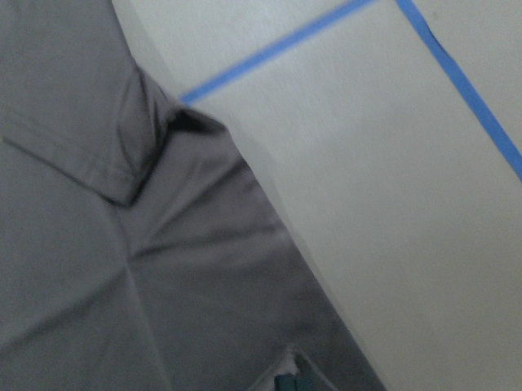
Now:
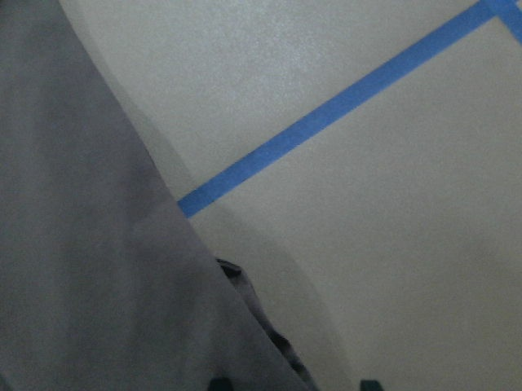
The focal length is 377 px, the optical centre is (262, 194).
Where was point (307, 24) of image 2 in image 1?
out of view
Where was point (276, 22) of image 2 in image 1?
out of view
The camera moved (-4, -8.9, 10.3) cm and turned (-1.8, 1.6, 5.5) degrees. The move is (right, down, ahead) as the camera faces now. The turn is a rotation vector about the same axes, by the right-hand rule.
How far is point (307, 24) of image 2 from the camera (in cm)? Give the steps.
Match in image 1: out of view, so can't triangulate
Depth ≈ 18.3 cm
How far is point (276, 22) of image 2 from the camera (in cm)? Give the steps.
Match in image 1: out of view, so can't triangulate
Depth ≈ 18.6 cm
